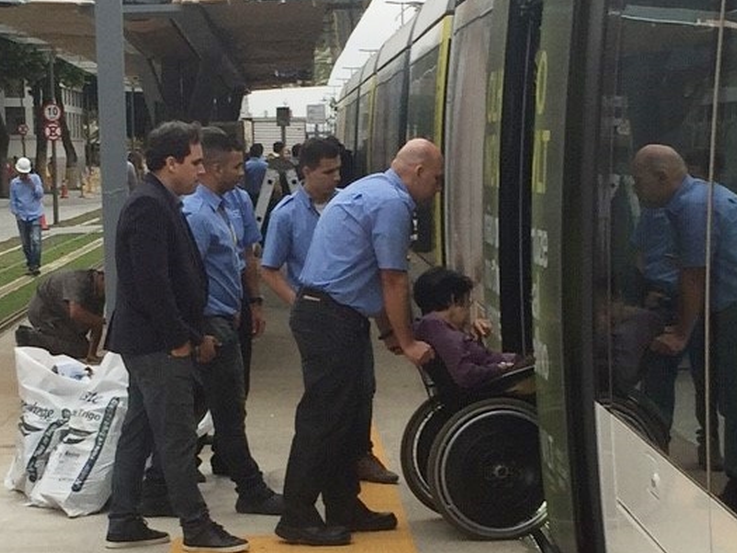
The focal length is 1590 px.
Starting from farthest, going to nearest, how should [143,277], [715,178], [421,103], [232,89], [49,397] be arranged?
[232,89] → [421,103] → [49,397] → [143,277] → [715,178]

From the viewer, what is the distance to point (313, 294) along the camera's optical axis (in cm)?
657

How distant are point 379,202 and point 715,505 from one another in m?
3.00

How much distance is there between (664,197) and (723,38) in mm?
636

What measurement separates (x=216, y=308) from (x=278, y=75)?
1696 cm

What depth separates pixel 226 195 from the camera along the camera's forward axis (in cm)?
841

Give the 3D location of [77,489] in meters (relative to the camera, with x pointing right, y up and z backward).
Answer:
(-1.38, -1.01, -7.56)

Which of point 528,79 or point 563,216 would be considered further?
point 528,79

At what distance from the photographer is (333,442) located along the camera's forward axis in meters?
6.67

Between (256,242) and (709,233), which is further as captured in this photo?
(256,242)

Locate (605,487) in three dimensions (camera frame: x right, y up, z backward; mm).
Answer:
(751, -668, -5048)

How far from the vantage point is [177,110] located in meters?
16.8

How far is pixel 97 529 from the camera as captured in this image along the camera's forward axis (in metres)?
7.28

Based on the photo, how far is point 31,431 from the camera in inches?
310

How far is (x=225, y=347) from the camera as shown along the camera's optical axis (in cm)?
740

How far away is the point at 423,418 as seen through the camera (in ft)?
22.7

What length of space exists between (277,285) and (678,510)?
4.44 m

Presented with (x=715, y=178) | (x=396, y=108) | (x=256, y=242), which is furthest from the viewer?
(x=396, y=108)

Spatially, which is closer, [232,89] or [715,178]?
[715,178]

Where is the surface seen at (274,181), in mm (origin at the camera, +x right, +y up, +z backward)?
(-1108, 1117, -18637)

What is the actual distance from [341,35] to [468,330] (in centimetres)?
1040

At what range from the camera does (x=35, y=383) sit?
7.68m

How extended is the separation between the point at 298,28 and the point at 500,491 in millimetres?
8703
